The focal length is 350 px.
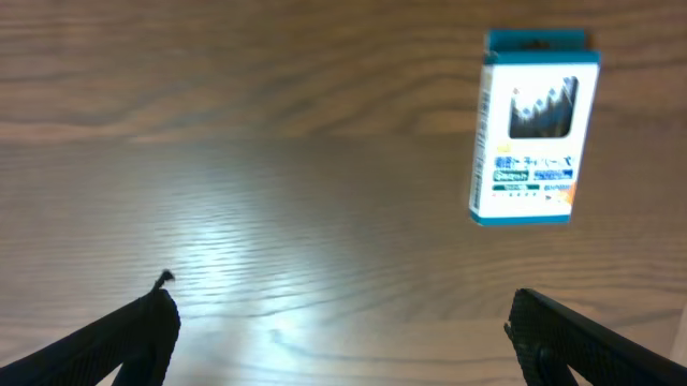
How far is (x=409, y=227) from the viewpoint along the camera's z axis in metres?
0.300

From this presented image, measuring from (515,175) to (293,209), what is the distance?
6.99 inches

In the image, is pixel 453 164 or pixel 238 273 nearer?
pixel 453 164

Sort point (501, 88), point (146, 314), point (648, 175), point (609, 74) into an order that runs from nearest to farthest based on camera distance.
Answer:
point (146, 314) < point (501, 88) < point (609, 74) < point (648, 175)

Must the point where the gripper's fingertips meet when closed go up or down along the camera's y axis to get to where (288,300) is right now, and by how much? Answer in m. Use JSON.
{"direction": "down", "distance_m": 0.065}

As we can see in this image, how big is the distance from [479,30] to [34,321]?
452mm

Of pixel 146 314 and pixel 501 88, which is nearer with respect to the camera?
pixel 146 314

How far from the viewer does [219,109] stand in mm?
266

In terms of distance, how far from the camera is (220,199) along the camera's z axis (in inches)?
11.28

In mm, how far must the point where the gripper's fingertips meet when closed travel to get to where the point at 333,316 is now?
243

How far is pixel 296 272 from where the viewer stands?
309 mm

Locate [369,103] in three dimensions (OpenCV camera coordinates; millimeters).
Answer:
(23, -68, 269)

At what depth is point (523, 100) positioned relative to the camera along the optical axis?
9.87 inches

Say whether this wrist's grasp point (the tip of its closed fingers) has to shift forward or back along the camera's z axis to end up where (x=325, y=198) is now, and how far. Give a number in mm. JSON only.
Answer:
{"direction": "forward", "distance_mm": 195}

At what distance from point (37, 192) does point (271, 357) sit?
0.807 ft

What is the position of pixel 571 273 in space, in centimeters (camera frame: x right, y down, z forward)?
(21.4, 7.7, 32.0)

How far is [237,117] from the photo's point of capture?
0.268 m

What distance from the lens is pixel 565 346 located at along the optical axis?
0.239ft

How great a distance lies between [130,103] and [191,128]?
0.157 ft

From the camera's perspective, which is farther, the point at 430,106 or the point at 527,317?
the point at 430,106

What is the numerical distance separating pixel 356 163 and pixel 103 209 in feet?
0.696

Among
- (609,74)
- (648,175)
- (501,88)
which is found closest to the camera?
(501,88)

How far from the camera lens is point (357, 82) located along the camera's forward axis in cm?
26.4

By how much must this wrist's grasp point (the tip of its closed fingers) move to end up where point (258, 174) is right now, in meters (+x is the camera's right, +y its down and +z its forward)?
(-0.066, -0.049, 0.187)

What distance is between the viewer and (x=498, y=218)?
0.278 meters

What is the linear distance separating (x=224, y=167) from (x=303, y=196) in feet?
0.219

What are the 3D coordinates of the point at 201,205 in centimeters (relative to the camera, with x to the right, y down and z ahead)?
(-11.5, 1.1, 28.7)
